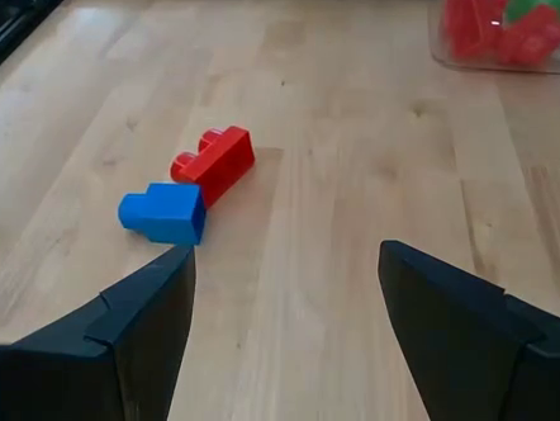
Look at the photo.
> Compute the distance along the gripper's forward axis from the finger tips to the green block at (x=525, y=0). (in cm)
29.0 cm
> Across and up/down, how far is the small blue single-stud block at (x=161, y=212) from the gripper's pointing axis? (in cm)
7.0 cm to the left and 5.0 cm down
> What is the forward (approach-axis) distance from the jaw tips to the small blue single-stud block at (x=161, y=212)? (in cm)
16.3 cm
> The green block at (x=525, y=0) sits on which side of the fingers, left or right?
Right
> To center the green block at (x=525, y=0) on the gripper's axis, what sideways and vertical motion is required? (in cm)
22.7 cm to the right and 9.5 cm up
